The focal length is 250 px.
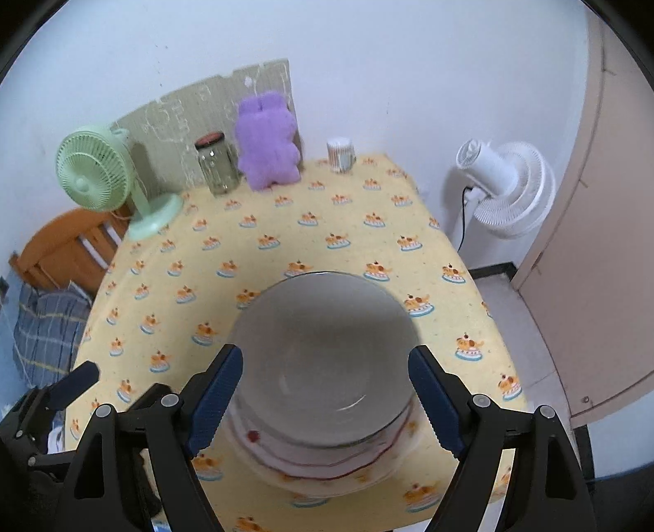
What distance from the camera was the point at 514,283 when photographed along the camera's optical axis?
3.686ft

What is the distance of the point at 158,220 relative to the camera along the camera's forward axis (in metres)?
0.50

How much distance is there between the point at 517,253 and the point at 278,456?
1411 mm

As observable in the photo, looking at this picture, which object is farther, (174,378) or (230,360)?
(174,378)

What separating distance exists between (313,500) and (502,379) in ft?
0.83

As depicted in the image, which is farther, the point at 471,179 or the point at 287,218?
the point at 471,179

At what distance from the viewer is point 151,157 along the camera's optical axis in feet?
1.69

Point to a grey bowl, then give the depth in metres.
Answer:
(326, 348), 0.182 metres

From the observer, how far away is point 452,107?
1.766 feet

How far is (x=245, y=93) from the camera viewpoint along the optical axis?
46.7cm

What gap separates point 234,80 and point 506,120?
30.75 inches

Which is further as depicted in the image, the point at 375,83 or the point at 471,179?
the point at 471,179

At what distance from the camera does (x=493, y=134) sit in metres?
0.60

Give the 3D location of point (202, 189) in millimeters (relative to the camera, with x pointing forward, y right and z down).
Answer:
(593, -326, -207)

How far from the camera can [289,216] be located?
463 mm

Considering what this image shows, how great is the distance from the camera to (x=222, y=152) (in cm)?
48.9

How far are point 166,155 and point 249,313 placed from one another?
60.5 centimetres

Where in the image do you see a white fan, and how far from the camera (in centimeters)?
[507, 188], 50.4 centimeters

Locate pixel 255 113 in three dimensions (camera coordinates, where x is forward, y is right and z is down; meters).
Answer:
(0.468, -0.153, -0.335)
